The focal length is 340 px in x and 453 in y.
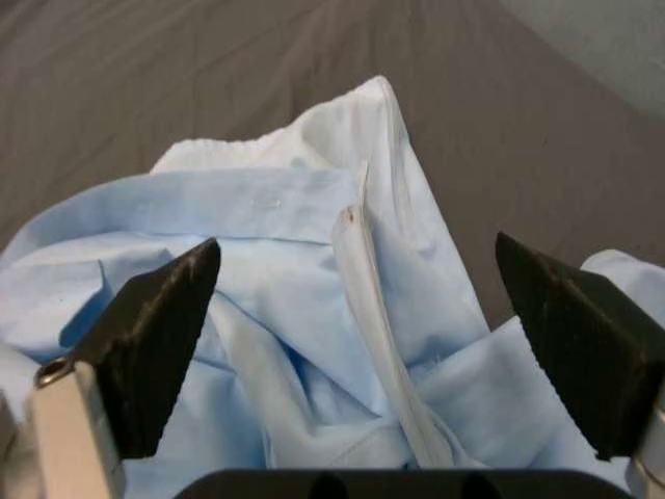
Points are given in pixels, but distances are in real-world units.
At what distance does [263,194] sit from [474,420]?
0.15 m

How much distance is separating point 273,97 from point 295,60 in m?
0.04

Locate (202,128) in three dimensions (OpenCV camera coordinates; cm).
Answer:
(-10.5, -7.6, 27.9)

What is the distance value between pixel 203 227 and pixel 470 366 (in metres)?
0.16

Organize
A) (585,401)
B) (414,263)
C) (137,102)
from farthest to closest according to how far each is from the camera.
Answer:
1. (137,102)
2. (414,263)
3. (585,401)

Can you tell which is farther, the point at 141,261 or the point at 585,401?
the point at 141,261

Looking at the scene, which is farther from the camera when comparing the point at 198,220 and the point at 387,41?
the point at 387,41

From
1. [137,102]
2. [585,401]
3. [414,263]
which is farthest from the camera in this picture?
[137,102]

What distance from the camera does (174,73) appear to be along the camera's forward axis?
305 millimetres

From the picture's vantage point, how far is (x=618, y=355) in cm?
7.3

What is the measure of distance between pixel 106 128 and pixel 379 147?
0.23 meters

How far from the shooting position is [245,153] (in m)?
0.25

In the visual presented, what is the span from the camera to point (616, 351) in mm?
74

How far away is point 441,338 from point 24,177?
0.34 meters

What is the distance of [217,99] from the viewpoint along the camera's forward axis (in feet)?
0.95

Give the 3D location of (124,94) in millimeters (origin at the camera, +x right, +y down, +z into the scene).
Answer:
(-183, -105, 300)

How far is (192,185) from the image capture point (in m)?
0.21

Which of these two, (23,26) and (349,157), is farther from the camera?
(23,26)

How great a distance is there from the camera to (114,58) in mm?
317

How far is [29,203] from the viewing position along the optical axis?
10.71 inches

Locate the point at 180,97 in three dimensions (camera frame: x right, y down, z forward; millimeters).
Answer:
(-129, -101, 294)

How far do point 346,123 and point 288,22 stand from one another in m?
0.13

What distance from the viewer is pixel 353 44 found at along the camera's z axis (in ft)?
1.01
